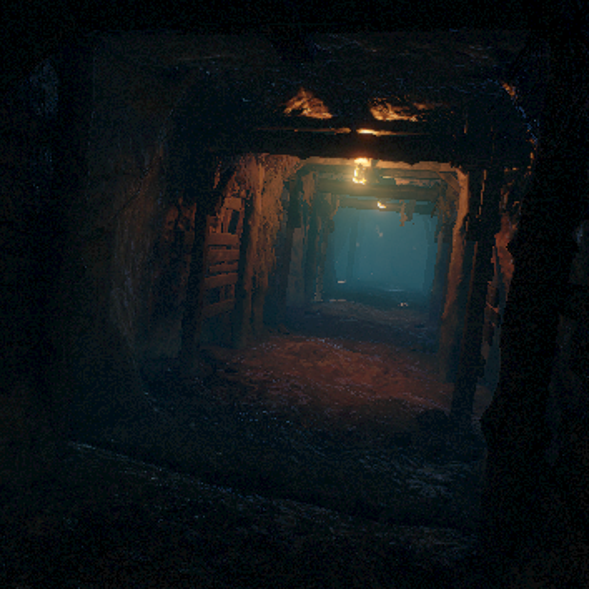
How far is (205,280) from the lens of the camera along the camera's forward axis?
9.27m

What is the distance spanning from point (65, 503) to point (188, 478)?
4.06ft

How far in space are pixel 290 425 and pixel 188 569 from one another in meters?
3.27

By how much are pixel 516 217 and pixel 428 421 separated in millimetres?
3167

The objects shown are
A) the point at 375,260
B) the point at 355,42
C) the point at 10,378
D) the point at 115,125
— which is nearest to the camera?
the point at 10,378

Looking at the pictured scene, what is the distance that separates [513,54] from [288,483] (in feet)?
15.9

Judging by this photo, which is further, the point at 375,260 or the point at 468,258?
the point at 375,260

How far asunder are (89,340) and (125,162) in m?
2.27

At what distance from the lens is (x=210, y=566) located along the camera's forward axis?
4.02 meters

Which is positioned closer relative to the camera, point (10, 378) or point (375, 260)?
point (10, 378)

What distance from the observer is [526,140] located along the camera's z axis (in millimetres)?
7222

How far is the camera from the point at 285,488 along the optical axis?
18.3 ft

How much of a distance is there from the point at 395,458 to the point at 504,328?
283cm

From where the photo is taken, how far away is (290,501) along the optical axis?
5280 millimetres

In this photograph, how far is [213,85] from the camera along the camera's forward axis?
7457 millimetres

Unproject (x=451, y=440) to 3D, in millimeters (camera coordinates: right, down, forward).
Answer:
(2019, 1901, 7377)

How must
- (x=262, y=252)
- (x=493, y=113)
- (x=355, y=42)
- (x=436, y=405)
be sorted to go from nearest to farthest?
(x=355, y=42), (x=493, y=113), (x=436, y=405), (x=262, y=252)

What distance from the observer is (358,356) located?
11250 millimetres

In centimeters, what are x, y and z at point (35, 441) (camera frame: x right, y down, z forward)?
(-245, 139, 486)

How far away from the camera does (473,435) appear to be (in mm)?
7505

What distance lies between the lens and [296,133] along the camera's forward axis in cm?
764

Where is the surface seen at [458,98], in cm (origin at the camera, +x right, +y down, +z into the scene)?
(214, -260, 723)
